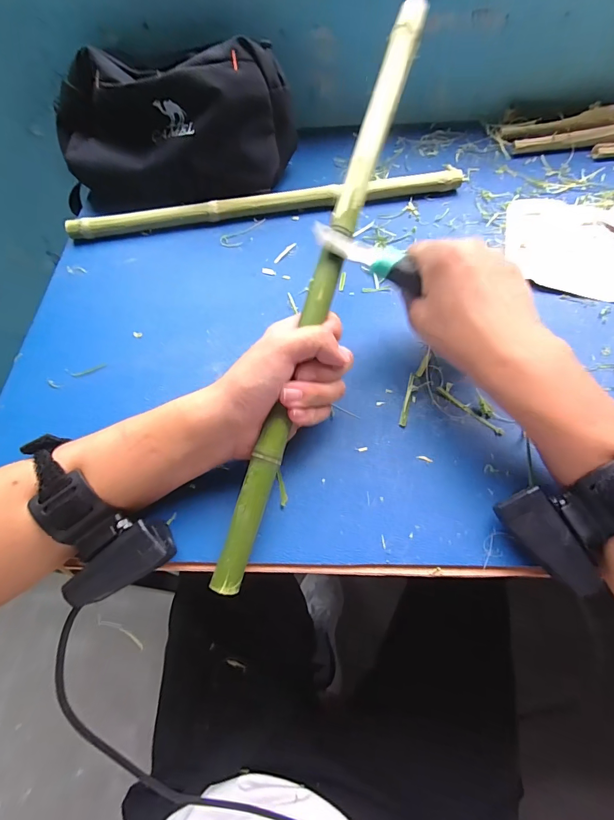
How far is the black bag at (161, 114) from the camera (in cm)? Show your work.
Edges: (55, 122), (294, 122)
Real span: about 28.3 cm
Apparent span = 294 - 55 = 239 px
Focal length: about 390 px
Distance = focal length * real span / apparent span = 390 * 28.3 / 239 = 46.2 cm
